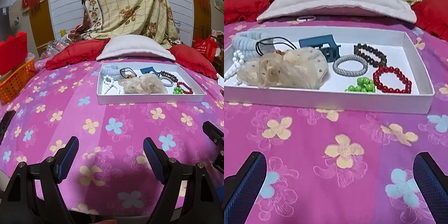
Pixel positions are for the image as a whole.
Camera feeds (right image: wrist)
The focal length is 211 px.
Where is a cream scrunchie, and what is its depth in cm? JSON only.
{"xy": [283, 68], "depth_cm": 26.4}
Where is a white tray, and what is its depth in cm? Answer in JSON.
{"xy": [314, 98], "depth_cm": 26.5}
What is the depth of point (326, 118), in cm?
26.0
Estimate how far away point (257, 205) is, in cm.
16.8
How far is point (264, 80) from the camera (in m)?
0.260
